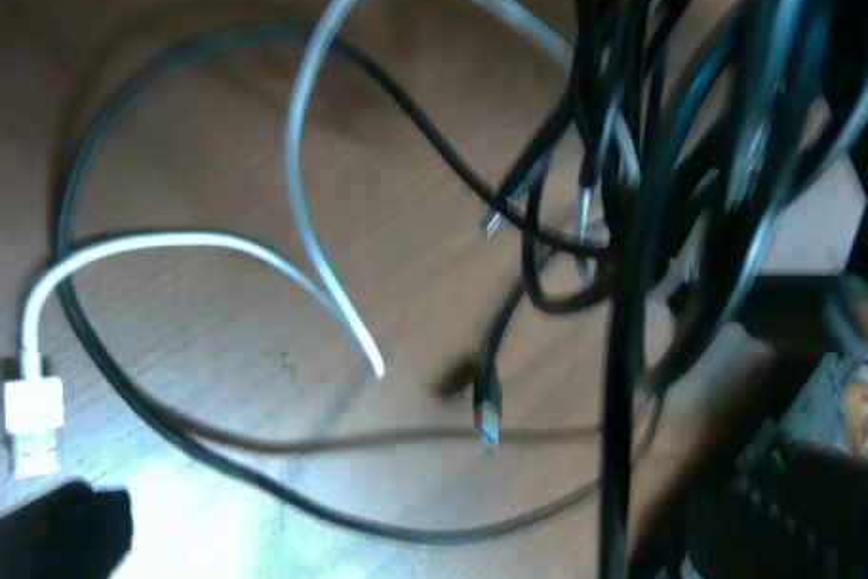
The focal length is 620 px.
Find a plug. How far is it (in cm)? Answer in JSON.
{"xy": [33, 395], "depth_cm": 17.8}
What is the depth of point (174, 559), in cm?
20.6
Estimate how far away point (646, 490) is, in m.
0.36
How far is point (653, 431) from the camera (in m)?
0.34
